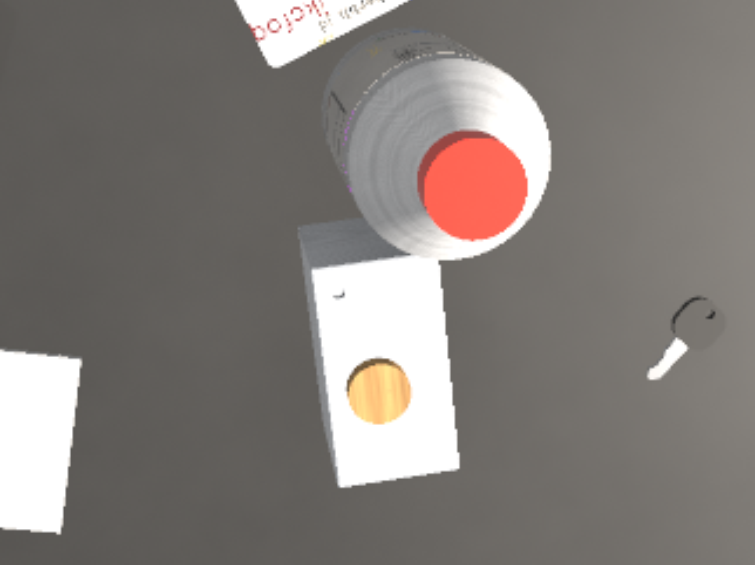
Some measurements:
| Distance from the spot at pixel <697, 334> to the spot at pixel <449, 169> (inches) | 8.1 |
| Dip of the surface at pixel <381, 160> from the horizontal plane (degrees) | 54 |
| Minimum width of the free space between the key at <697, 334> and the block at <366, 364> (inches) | 3.5 |
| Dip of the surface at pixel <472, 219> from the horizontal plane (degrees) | 0 |
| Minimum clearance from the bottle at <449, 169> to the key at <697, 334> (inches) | 4.2 |
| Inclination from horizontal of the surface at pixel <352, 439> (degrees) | 0 |
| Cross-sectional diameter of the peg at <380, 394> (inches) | 0.9 |
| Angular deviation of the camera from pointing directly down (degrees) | 18 |
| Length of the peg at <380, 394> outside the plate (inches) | 0.3 |
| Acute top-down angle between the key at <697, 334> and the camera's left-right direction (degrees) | 48 |
